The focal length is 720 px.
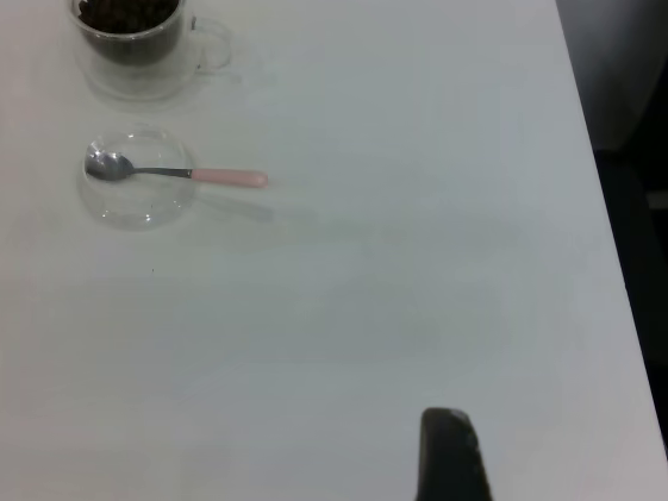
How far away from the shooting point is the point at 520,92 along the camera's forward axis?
61.2 centimetres

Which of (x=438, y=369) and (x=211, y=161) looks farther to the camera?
(x=211, y=161)

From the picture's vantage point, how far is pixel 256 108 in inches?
23.19

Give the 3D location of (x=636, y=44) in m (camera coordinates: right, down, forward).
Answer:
(0.390, -0.266, 0.958)

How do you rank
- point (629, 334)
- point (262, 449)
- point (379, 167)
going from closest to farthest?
point (262, 449) < point (629, 334) < point (379, 167)

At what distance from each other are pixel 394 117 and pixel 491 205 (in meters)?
0.109

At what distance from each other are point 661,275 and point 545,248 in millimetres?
463

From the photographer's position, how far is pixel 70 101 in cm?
58.3

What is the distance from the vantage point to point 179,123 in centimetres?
57.8

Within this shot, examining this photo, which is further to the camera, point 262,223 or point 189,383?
point 262,223

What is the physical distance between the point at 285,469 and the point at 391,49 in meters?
0.367

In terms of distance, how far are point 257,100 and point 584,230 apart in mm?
275

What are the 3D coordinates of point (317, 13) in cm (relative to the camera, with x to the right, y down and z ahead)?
(-1.5, -20.9, 64.5)

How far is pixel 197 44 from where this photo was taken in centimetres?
62.0

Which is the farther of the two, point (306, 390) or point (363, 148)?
point (363, 148)

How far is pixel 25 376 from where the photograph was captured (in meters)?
0.468

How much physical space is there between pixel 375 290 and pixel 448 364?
0.072 m

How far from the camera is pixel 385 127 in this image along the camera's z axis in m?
0.586

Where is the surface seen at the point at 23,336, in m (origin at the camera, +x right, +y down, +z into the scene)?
(-0.207, 0.057, 0.481)

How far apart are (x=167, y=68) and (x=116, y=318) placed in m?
0.213

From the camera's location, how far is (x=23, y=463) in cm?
44.0

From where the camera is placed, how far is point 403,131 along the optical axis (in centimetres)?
58.6

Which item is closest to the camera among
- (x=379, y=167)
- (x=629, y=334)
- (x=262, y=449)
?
(x=262, y=449)
